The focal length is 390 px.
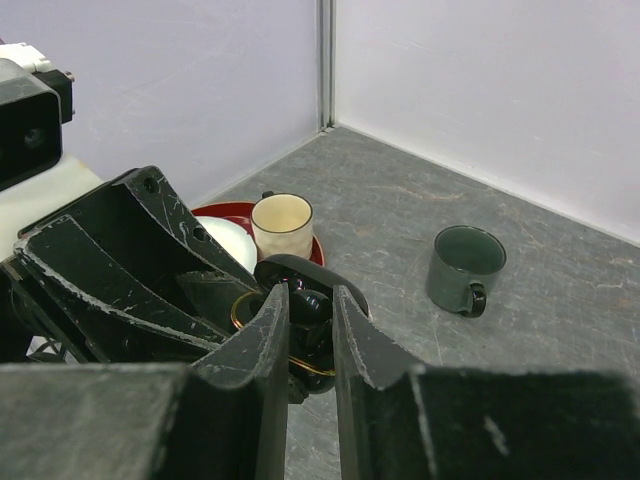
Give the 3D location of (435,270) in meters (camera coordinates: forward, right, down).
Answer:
(0.512, 0.154, 0.039)

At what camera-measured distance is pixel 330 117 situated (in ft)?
3.16

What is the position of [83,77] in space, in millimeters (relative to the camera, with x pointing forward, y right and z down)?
(540, -328, -228)

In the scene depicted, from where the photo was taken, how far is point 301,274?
16.2 cm

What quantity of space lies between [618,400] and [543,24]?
2.359 feet

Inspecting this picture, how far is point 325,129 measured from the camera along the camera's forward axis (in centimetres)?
94.9

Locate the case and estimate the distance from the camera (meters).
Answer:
(322, 368), 0.153 meters

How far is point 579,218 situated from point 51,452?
2.651 ft

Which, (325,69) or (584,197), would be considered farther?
(325,69)

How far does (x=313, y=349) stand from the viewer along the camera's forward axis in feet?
0.50

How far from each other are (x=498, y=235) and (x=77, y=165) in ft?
2.04

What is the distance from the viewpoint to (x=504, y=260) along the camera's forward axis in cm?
48.5

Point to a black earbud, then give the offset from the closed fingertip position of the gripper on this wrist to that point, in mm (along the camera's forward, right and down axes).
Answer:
(313,303), offset (-2, 0, 3)

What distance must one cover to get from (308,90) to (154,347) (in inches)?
32.54

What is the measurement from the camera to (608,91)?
572 millimetres

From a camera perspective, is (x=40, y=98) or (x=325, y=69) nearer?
(x=40, y=98)

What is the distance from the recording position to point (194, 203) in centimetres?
79.6

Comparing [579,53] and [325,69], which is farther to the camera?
[325,69]

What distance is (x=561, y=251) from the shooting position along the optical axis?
0.62 metres
